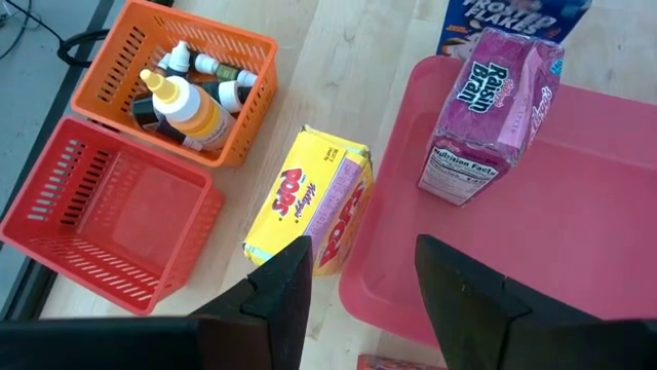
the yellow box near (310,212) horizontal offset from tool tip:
2.0 cm left
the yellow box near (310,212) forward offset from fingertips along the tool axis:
4.9 cm
